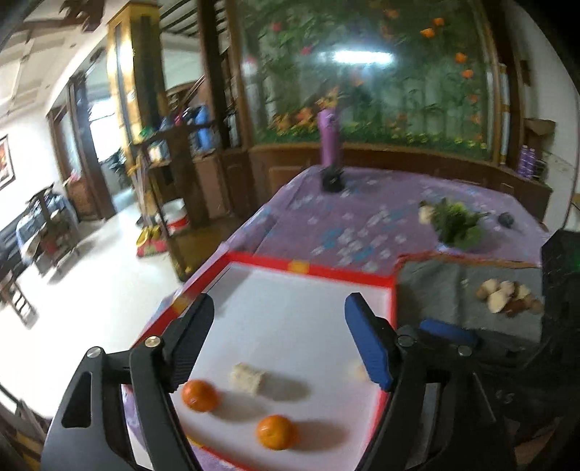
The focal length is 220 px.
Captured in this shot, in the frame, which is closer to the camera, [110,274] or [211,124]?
[211,124]

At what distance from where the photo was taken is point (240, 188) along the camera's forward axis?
158.5 centimetres

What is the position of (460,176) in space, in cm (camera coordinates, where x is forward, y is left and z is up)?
(106.7, -119.8, 39.6)

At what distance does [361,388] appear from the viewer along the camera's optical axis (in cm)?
16.8

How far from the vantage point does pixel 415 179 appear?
2.070ft

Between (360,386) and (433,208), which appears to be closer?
(360,386)

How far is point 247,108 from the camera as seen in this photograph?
4.480 feet

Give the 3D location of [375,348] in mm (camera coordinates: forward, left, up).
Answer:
(71, -37, -42)

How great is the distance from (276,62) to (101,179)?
325.2cm

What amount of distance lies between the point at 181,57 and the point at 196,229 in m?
4.640

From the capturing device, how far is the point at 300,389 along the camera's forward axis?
17.8cm

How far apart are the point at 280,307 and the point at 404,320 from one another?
0.160 metres

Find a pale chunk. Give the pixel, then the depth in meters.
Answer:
(247, 378), 0.170 meters

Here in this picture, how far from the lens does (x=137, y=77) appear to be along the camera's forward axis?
1325 millimetres

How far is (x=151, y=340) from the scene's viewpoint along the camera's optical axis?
69 mm

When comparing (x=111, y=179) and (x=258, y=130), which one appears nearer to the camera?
(x=258, y=130)

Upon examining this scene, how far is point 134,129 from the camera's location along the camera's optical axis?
158.7 centimetres

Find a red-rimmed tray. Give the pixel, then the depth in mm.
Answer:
(308,269), 317 mm

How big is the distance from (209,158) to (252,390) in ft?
4.878
